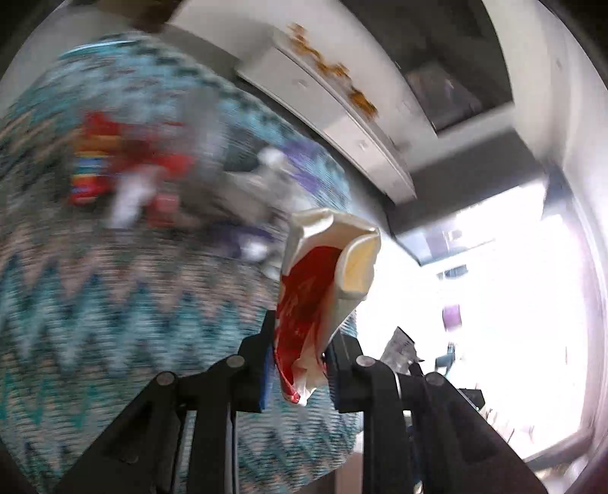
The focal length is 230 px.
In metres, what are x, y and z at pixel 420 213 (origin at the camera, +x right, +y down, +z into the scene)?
(1.098, -0.392, 1.927)

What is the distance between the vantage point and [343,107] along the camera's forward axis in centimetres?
117.3

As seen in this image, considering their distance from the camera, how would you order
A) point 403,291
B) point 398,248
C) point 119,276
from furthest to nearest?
point 398,248, point 403,291, point 119,276

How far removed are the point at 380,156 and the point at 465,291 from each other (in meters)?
3.177

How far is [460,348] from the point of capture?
306.7 cm

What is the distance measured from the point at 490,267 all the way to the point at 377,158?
123.42 inches

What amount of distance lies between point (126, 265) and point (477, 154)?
249.3 cm

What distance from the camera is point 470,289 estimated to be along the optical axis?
10.631 ft

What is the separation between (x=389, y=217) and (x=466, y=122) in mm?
1202

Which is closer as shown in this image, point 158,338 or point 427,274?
point 158,338

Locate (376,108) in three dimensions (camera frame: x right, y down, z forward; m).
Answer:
(0.563, -1.089, 1.415)

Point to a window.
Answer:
[513,304]

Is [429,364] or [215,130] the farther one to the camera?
[429,364]

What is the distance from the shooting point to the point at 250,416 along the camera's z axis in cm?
18.8

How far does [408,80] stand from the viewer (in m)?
1.115

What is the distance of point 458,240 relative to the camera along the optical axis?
211.8 centimetres

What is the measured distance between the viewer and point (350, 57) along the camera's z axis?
102.3cm

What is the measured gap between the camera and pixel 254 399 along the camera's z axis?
0.201 feet
